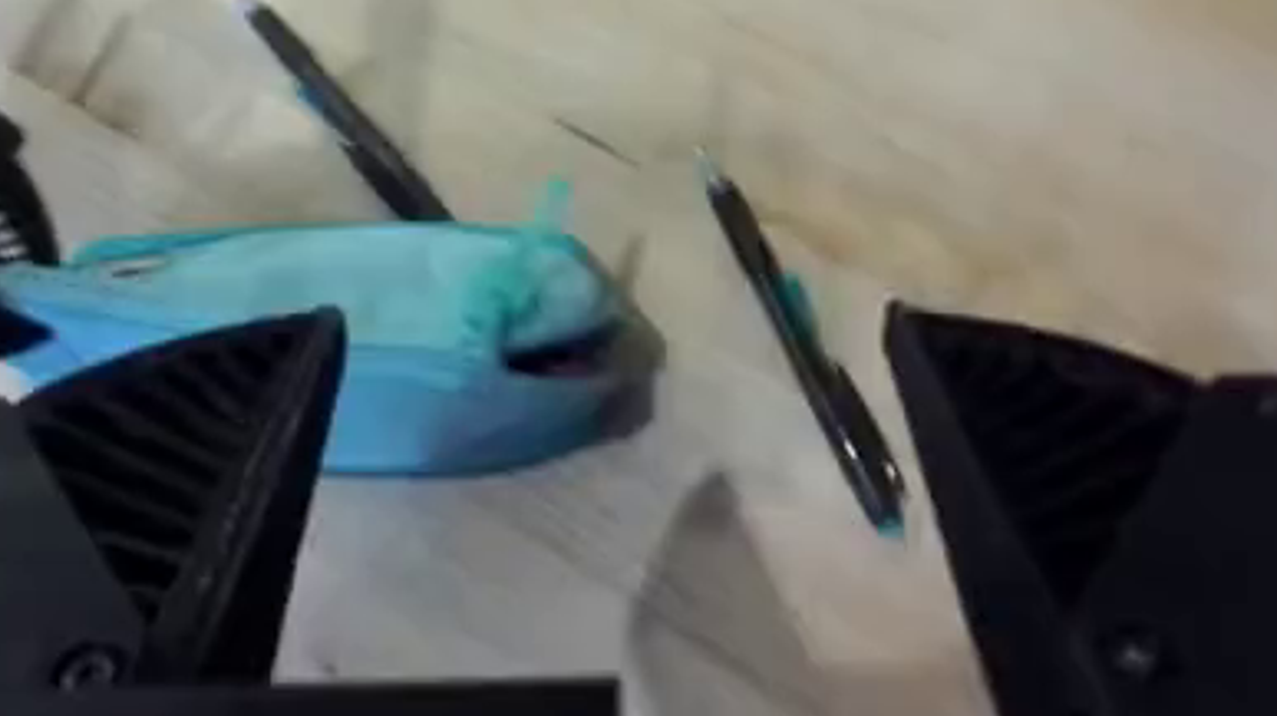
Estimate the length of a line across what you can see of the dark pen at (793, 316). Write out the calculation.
Actual span ≈ 13.6 cm
Endpoints: (721, 171), (899, 528)
Span in the image = √((899 - 721)² + (528 - 171)²) = 399 px
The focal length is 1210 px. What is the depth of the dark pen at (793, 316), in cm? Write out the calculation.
Depth = focal length · actual span / span in the image = 1210 · 13.6 / 399 = 41.2 cm
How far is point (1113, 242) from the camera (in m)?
0.402
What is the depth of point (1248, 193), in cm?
39.7
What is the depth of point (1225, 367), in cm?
38.3
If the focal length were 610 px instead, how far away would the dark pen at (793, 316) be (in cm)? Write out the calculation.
Depth = focal length · actual span / span in the image = 610 · 13.6 / 399 = 20.8 cm
